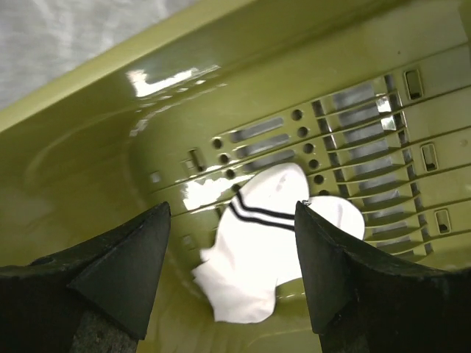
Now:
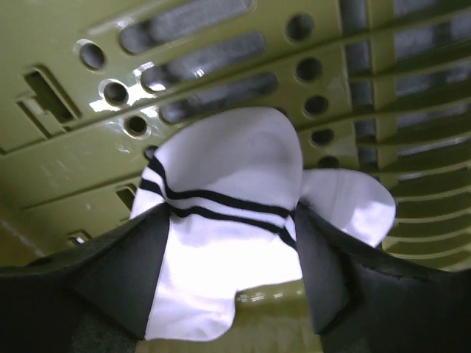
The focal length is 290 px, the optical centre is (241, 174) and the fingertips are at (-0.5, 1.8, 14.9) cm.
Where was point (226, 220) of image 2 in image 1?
[271, 225]
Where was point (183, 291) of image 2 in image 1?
[242, 280]
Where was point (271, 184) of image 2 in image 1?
[293, 203]
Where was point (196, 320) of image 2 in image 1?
[249, 306]
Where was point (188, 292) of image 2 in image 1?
[245, 282]
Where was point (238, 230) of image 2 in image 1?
[276, 231]
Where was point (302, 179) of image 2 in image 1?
[309, 200]
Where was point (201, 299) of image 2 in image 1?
[253, 288]
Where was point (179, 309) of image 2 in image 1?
[238, 295]
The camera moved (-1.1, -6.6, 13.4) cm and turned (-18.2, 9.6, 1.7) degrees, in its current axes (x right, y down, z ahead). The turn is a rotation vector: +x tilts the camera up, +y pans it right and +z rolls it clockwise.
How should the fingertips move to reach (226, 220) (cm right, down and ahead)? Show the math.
Match in image 1: (271, 225)
Lens distortion: small
Corrected for the turn = (271, 225) rotated by (18.2, -9.6, -1.7) degrees = (222, 132)
Parallax in y = 132 - 220 = -88 px
Pixels from centre = 132 - 174 = -42 px
Depth = (focal length · move down - pixels from centre · move ahead) / parallax = (290 · (-6.6) - (-42) · 13.4) / (-88) = (-1914 - (-562.8)) / (-88) = -1351.2 / (-88) = 15.4 cm
Right of the camera = (x - centre x) · depth / focal length = (226 - 241) · 15.4 / 290 = -0.8 cm
Down from the camera = (y - centre y) · depth / focal length = (220 - 174) · 15.4 / 290 = 2.4 cm
From the fingertips = (right, down, depth) - fingertips = (-0.8, 2.4, 15.4) - (-0.5, 1.8, 14.9) = (-0.3, 0.6, 0.5) cm
Would the fingertips close on that exact spot? yes
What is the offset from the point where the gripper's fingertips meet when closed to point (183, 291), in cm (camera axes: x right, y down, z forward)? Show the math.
Match in image 1: (242, 280)
Lens distortion: small
Corrected for the turn = (242, 280) rotated by (18.2, -9.6, -1.7) degrees = (196, 185)
Parallax in y = 185 - 291 = -106 px
Pixels from centre = 185 - 174 = 11 px
Depth = (focal length · move down - pixels from centre · move ahead) / parallax = (290 · (-6.6) - 11 · 13.4) / (-106) = (-1914 - 147.4) / (-106) = -2061.4 / (-106) = 19.4 cm
Right of the camera = (x - centre x) · depth / focal length = (183 - 241) · 19.4 / 290 = -3.9 cm
Down from the camera = (y - centre y) · depth / focal length = (291 - 174) · 19.4 / 290 = 7.8 cm
From the fingertips = (right, down, depth) - fingertips = (-3.9, 7.8, 19.4) - (-0.5, 1.8, 14.9) = (-3.4, 6.0, 4.5) cm
Would the fingertips close on that exact spot? no
